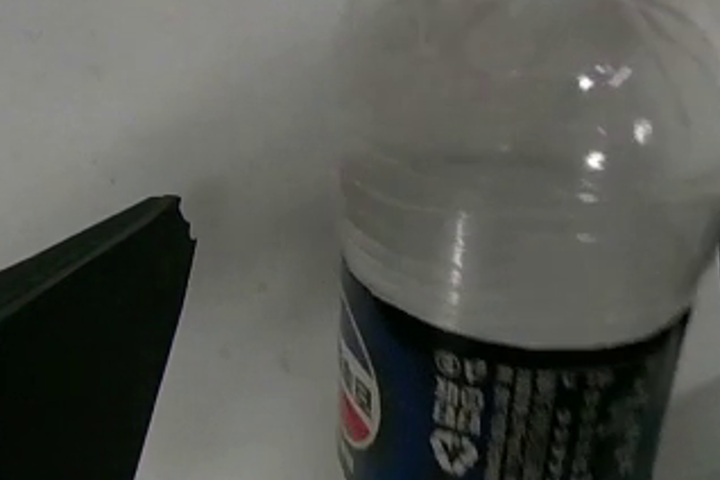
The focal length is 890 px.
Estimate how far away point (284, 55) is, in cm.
16.3
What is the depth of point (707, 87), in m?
0.16
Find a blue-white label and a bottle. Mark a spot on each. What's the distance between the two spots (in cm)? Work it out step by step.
Blue-white label: at (503, 458), depth ≈ 12.6 cm
Bottle: at (549, 123), depth ≈ 13.6 cm
Difference across the image ≈ 4.8 cm
Depth difference = 13.6 - 12.6 = 1.0 cm
Total distance = sqrt(difference across the image^2 + depth difference^2) = sqrt(4.8^2 + 1.0^2) = 4.9 cm
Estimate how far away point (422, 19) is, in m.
0.15
